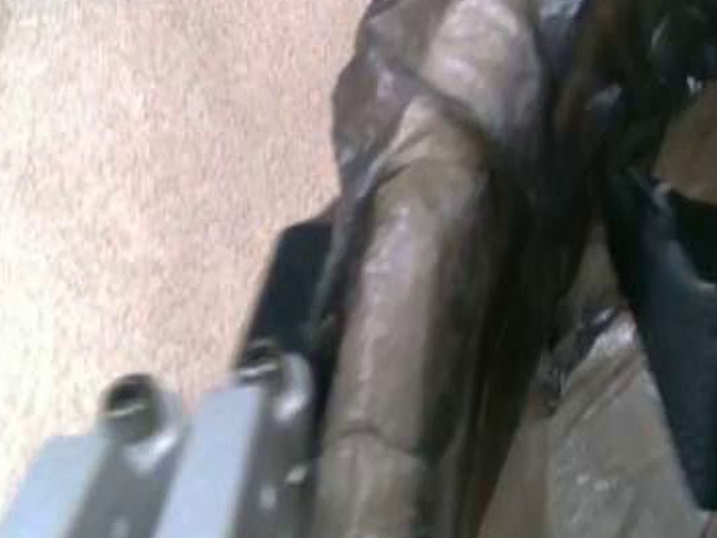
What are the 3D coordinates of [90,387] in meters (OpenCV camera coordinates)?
(-0.131, 0.043, 0.352)

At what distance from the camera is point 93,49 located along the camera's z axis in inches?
15.61

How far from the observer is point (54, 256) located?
1.209ft

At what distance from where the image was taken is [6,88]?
15.44 inches

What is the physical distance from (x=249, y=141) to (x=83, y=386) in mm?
125

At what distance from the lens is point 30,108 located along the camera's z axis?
15.32 inches

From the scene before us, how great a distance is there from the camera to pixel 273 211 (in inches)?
14.51

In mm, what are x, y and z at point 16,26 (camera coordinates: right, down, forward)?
(-196, -106, 402)

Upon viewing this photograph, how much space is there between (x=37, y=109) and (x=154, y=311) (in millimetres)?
116

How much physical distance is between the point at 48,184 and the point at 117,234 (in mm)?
45

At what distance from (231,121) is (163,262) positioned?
6.9 centimetres

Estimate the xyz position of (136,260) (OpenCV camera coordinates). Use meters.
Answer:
(-0.115, -0.004, 0.366)

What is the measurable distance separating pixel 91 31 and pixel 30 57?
35 millimetres

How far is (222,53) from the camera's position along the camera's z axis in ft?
1.288

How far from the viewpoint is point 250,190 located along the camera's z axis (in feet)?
1.221

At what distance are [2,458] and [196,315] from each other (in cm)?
10.0

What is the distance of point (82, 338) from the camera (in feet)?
1.172

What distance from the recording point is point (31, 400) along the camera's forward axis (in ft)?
1.153
